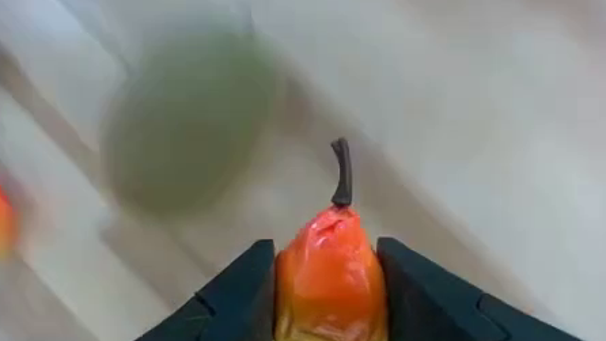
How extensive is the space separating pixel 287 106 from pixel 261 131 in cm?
1.4

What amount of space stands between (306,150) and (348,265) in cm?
8.3

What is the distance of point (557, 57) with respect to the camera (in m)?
0.163

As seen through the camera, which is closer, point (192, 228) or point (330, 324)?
point (330, 324)

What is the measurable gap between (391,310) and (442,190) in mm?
82

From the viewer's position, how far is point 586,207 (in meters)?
0.160

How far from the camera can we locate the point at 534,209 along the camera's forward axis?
161 millimetres

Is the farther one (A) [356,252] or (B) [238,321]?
(A) [356,252]

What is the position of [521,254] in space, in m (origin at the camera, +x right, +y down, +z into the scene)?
(0.079, 0.031, 0.161)

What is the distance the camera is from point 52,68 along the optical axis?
180 mm

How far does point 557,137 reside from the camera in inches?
6.37

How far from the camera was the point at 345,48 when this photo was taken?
0.170 m

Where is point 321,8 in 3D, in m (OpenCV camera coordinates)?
(0.007, -0.062, 0.171)

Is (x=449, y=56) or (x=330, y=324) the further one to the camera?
(x=449, y=56)

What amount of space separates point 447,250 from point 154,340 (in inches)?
5.03

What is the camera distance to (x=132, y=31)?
0.178 metres

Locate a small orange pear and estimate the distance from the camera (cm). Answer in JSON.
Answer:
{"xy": [332, 287], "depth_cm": 9.0}

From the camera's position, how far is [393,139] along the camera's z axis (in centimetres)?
16.7
